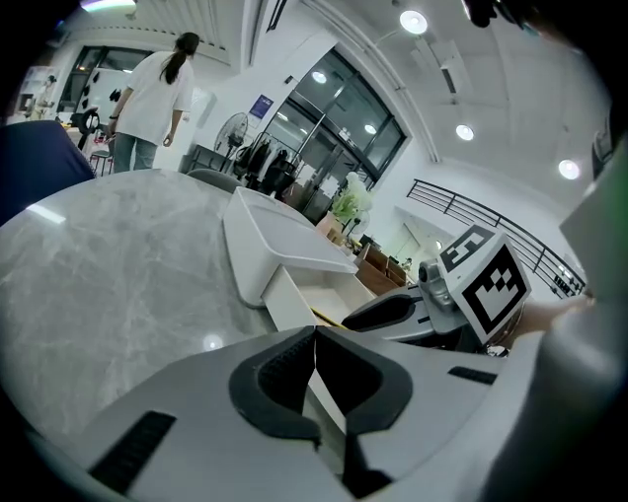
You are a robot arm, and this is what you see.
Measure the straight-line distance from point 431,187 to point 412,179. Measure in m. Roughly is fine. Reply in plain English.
My estimate is 0.8 meters.
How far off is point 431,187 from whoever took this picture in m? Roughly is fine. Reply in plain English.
About 4.0 meters.
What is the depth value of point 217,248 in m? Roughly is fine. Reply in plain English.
Somewhere near 0.2 meters.
